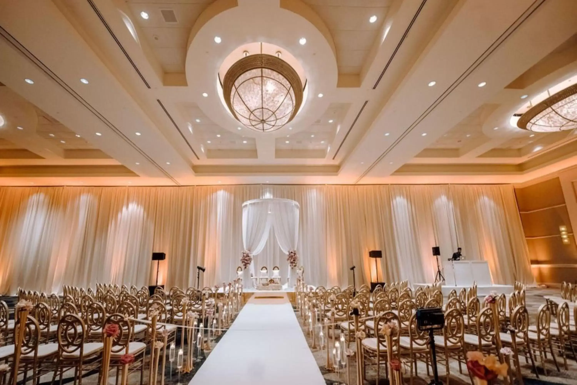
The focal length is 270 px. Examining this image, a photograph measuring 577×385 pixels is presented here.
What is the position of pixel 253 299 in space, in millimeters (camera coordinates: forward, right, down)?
(8555, -1134, 3438)

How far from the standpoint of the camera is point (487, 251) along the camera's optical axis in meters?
12.1

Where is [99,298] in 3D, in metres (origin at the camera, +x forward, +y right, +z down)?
(6.20, -4.40, 2.46)

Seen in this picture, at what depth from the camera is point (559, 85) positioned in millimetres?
6242

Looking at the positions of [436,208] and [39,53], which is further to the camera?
[436,208]

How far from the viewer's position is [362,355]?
295 centimetres

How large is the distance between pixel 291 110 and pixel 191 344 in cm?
461

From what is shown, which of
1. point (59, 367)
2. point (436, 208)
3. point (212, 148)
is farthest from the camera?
point (436, 208)

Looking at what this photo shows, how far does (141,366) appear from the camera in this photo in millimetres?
3809

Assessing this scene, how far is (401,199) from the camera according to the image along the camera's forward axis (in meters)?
12.6

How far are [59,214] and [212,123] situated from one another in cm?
910

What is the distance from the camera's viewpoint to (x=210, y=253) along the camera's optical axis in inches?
454

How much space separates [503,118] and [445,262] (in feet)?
20.2

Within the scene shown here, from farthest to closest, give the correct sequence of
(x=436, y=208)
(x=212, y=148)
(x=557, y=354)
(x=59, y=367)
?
(x=436, y=208) → (x=212, y=148) → (x=557, y=354) → (x=59, y=367)

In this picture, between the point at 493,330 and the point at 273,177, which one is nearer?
the point at 493,330

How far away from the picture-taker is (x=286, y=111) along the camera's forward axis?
572 cm

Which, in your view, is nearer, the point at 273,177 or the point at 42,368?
the point at 42,368

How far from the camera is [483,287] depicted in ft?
33.1

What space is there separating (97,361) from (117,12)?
543cm

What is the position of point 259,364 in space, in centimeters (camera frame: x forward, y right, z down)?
(335, -37, 215)

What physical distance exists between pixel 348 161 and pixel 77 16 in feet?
26.6

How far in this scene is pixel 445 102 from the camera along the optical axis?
6098mm

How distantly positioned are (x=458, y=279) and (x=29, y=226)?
1804 cm
